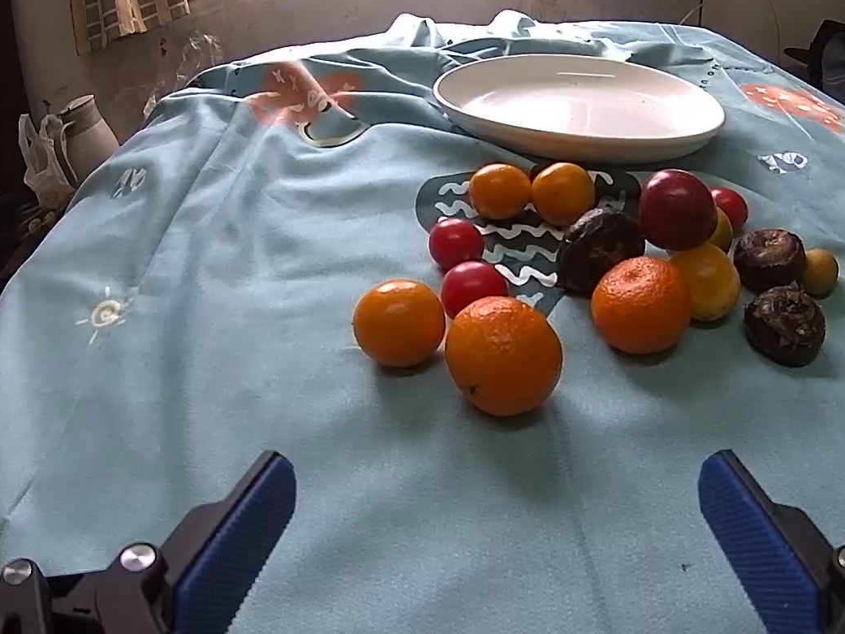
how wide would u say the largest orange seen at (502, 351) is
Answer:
4 cm
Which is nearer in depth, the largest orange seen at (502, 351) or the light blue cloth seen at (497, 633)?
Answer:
the light blue cloth
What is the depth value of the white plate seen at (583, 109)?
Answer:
43 cm
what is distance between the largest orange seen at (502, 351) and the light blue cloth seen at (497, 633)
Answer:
9 cm
